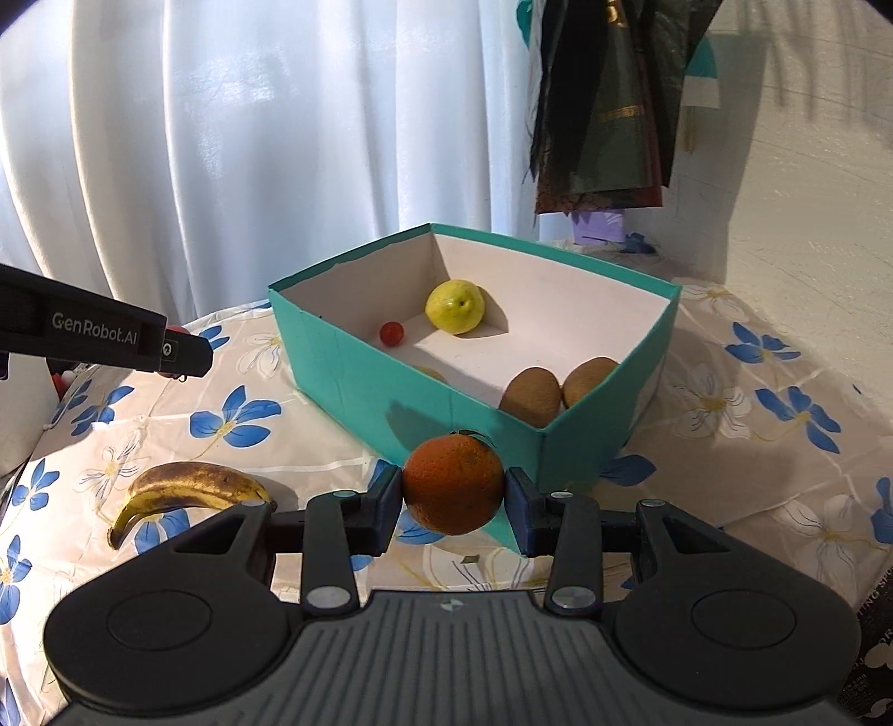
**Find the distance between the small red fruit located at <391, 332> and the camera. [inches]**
17.4 inches

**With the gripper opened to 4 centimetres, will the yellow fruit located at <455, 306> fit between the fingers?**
No

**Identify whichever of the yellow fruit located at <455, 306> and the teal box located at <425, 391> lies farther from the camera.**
The yellow fruit

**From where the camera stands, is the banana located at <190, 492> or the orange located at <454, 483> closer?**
The orange

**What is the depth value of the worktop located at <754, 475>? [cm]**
26.3 centimetres

